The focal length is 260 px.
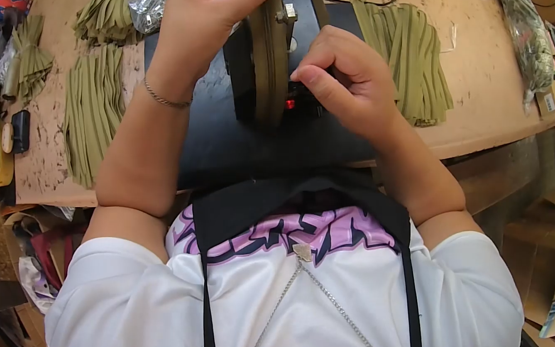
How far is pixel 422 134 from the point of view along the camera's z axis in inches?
16.85

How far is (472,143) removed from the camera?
45.2cm

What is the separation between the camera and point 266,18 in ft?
0.66

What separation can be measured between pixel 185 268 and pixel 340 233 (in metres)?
0.15

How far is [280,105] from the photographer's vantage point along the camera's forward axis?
0.27 metres

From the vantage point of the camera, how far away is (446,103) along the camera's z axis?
42.8 cm

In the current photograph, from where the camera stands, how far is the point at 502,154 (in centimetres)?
66.5

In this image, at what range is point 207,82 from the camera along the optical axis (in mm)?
390

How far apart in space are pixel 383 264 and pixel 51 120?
0.67 meters

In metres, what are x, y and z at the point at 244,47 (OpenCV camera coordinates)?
(-0.033, -0.130, 0.240)

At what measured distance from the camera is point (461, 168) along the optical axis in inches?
26.41

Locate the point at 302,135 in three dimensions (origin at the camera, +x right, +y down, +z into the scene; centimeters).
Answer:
(3.9, -5.8, 39.1)

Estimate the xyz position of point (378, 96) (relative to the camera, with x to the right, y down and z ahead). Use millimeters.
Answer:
(86, -63, 197)

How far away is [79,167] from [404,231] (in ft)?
1.82

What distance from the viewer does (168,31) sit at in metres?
0.17
